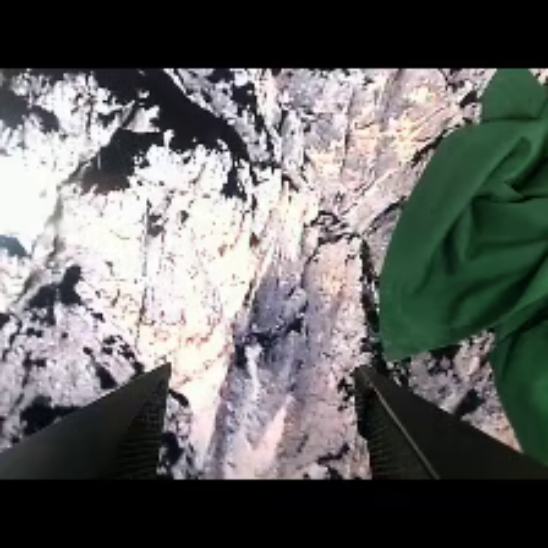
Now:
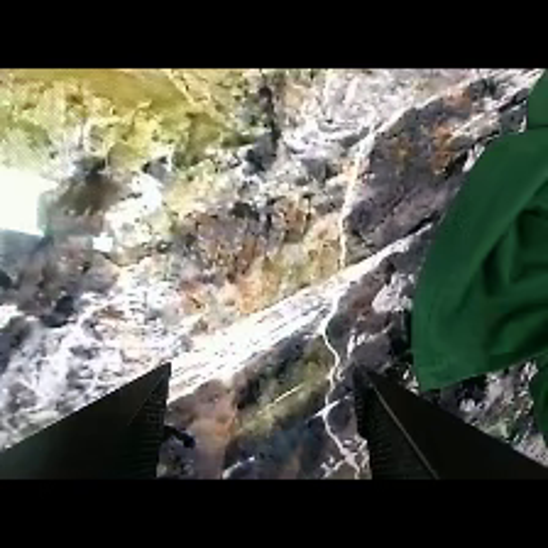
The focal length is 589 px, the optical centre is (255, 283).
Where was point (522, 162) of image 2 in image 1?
[478, 153]
